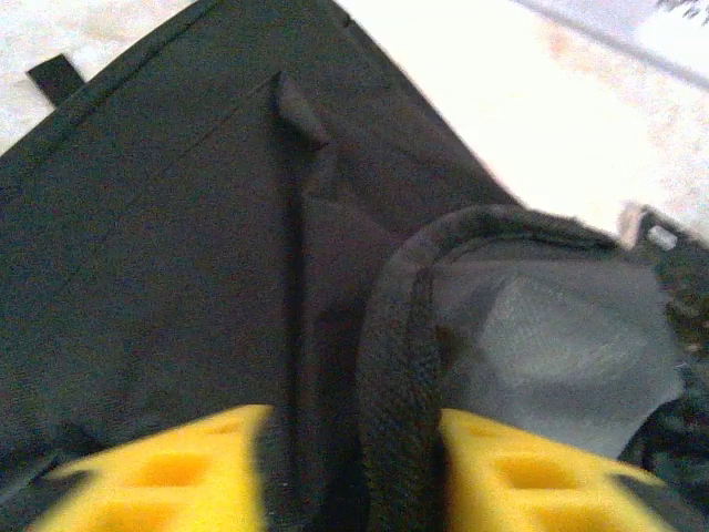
Input: What's the camera's distance to the spot at (199, 327)?
Output: About 10 inches.
Input: I need to know which of the spot at (184, 446) and the spot at (86, 77) is farther from the camera.
Output: Probably the spot at (86, 77).
Input: Quick one: depth of the spot at (18, 59)?
Output: Roughly 11 inches.
Input: How far is the spot at (18, 59) away from the spot at (199, 327)?
Output: Approximately 8 inches.
Input: What distance separates the spot at (429, 96) from the camera?
Output: Roughly 15 inches from the viewpoint.
Input: The spot at (109, 171) nearer to the lens than the spot at (257, 473)?
Output: no
Input: If you stretched a string from the spot at (429, 96) straight to the spot at (109, 171), how long would it be?
Output: Around 10 inches.
Input: Say how far the spot at (86, 77) is from the spot at (257, 473).
Output: About 12 inches, straight-line.
